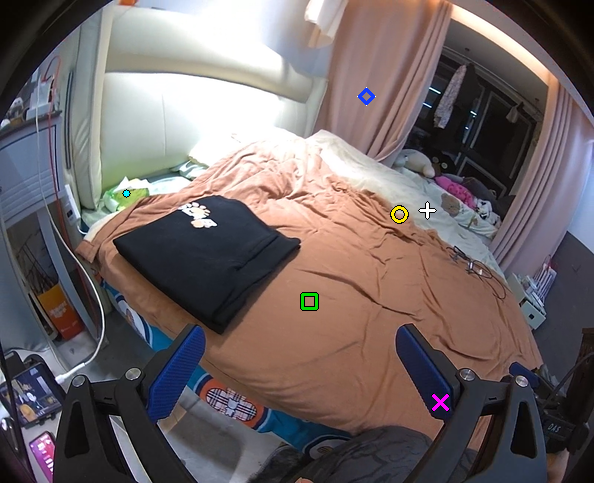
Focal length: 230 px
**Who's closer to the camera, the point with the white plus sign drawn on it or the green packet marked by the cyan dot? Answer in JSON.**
{"answer": "green packet marked by the cyan dot"}

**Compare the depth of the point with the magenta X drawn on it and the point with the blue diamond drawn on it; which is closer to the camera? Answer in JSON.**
{"answer": "point with the magenta X drawn on it"}

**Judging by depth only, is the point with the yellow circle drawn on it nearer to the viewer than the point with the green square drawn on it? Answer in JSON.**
{"answer": false}

